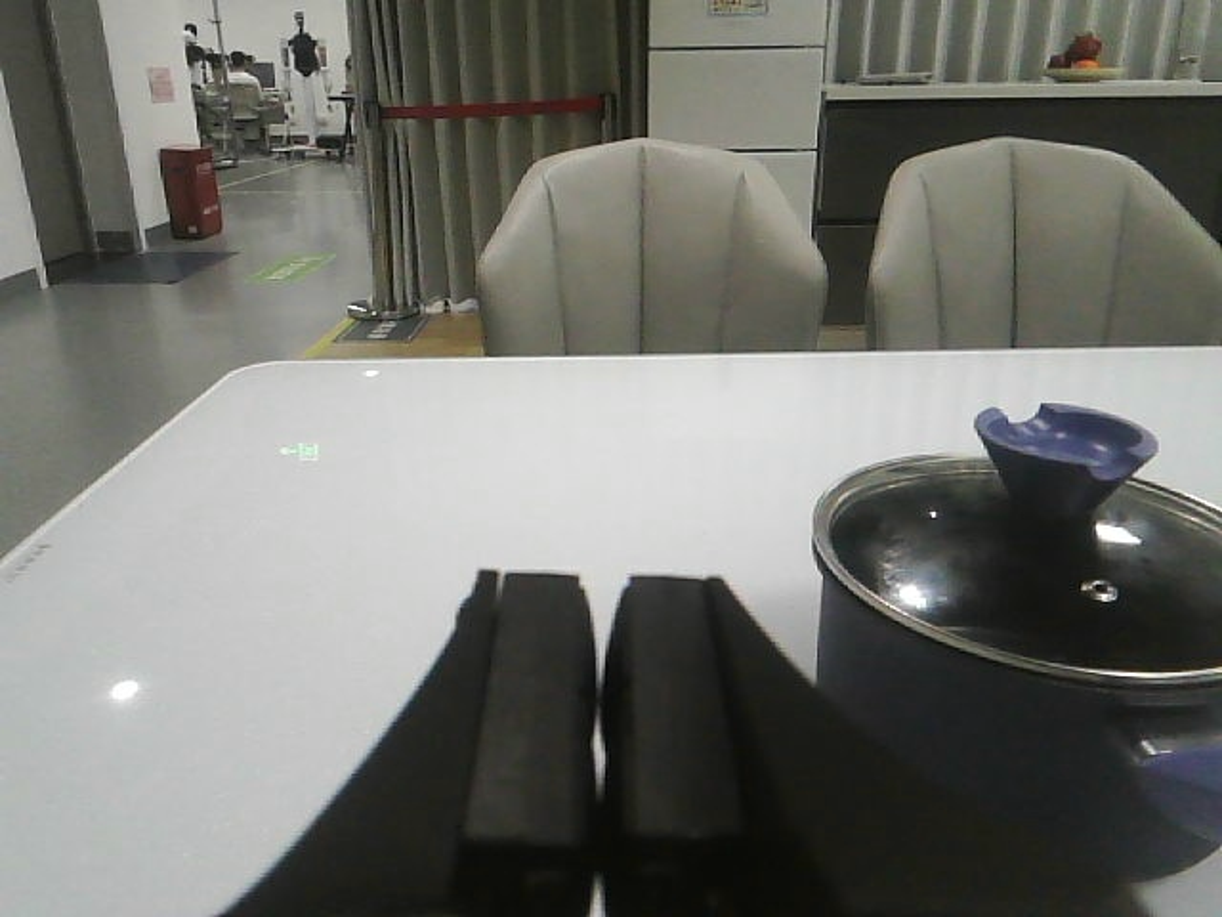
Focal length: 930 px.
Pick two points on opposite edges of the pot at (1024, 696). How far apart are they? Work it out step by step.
Physical span ≈ 13.6 cm
Edge pixels: (1017, 425), (1017, 816)
Span in pixels = 816 − 425 = 391 px
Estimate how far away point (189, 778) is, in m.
0.38
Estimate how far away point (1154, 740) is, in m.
0.28
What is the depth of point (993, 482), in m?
0.39
